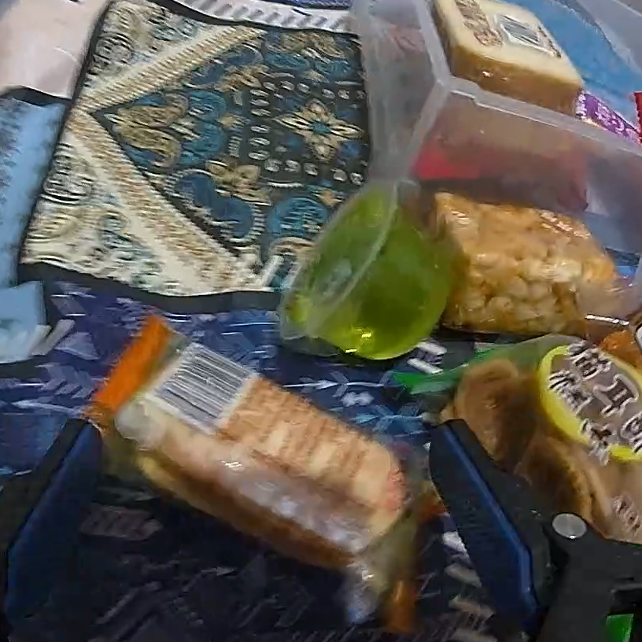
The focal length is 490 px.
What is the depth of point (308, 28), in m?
0.255
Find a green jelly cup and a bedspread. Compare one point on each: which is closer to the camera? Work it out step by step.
Green jelly cup: pixel (369, 283), depth ≈ 13.0 cm
Bedspread: pixel (205, 142), depth ≈ 20.1 cm
Depths: 13.0 < 20.1
Answer: green jelly cup
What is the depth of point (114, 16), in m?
0.216
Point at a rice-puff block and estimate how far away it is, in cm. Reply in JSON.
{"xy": [518, 268], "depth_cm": 14.1}
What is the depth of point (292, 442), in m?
0.114
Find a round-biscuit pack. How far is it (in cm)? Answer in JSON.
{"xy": [591, 426], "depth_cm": 9.7}
